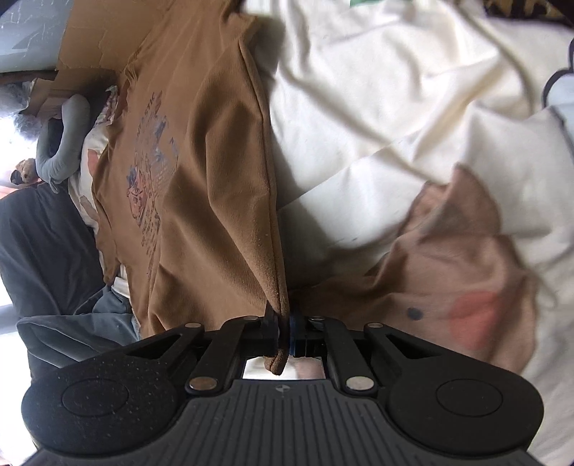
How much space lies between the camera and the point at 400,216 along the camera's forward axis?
0.451 feet

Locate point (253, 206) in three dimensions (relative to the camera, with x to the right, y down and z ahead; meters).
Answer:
(-0.018, -0.021, 0.151)

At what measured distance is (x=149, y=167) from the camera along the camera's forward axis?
35.6cm

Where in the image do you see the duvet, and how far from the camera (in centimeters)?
(413, 107), 12.8 centimeters

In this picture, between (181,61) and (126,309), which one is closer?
(181,61)

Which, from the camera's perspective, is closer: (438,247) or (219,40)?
(438,247)

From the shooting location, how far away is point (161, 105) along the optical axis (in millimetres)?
315

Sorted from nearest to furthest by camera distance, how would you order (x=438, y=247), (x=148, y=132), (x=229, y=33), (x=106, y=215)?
(x=438, y=247), (x=229, y=33), (x=148, y=132), (x=106, y=215)

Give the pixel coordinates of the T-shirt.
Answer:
[201, 179]

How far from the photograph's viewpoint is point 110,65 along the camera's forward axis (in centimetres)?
50.7

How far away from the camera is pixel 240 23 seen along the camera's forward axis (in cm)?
19.0

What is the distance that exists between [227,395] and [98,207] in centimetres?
68.9

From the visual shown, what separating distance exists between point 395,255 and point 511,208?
0.071m

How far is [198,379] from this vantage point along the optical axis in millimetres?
60

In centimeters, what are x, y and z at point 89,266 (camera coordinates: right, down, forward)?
(-63.9, 7.7, 69.7)

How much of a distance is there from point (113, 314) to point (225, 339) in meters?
0.626

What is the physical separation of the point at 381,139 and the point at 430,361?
128 millimetres

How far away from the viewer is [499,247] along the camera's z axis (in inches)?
3.97

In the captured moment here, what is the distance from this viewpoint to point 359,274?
0.168 meters
